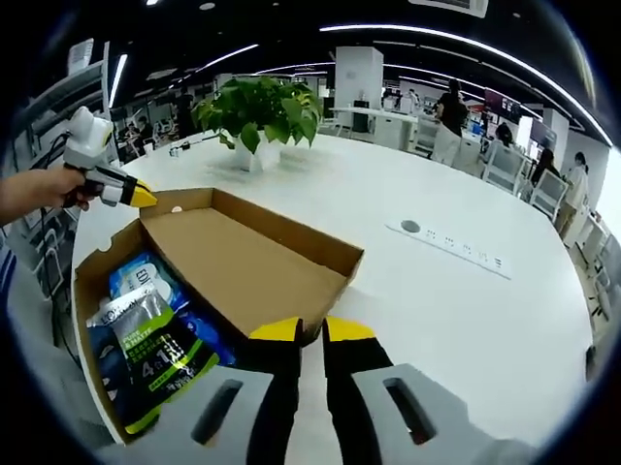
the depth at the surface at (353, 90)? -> 432.6 cm
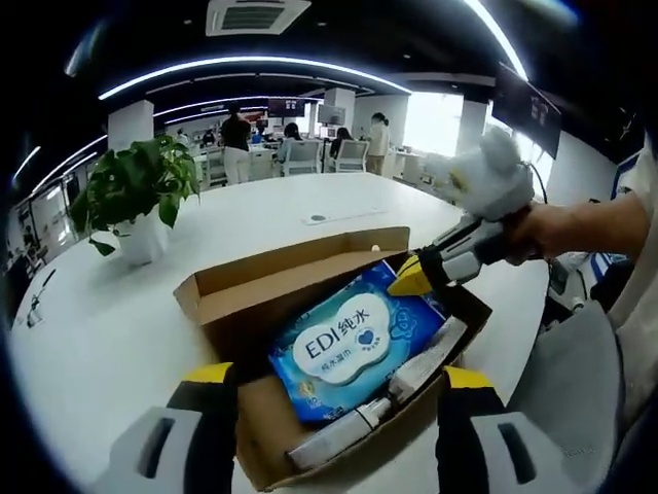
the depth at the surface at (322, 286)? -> 23.9 cm
